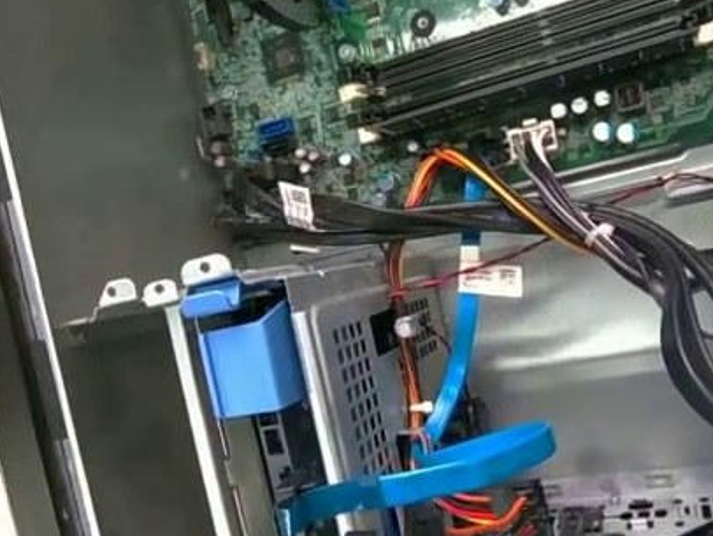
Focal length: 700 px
Prompt: depth of the surface at (36,315)
(Unit: cm) Reply in plain English.
Response: Somewhere near 22.1 cm.

Prompt: Depth estimate for the surface at (79,315), please. (Unit: cm) Reply in plain English.
Response: Maybe 24.9 cm.

Prompt: Need depth of the surface at (513,391) from the camera. (Unit: cm) Reply in plain English.
Response: It's 33.3 cm away.

Prompt: Estimate depth: the surface at (455,475). (Unit: cm) Reply in plain English.
Response: The camera is 16.3 cm from the surface at (455,475).

Prompt: Does the gap between the lens and the surface at (294,115) exceed 20 cm? Reply YES or NO.
Response: YES

Prompt: Camera distance of the surface at (346,429)? (Unit: cm) Reply in plain English.
Response: It's about 22.1 cm away.

